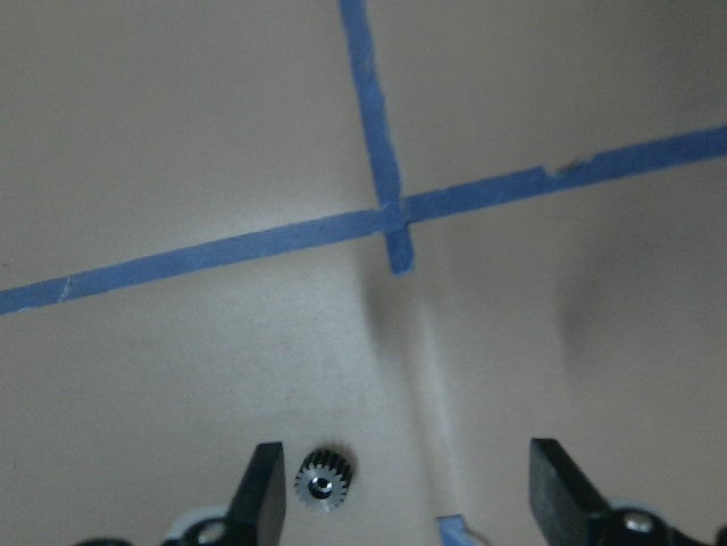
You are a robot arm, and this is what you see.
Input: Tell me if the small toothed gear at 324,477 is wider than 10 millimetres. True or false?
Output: True
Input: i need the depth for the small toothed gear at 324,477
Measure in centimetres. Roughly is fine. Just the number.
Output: 21
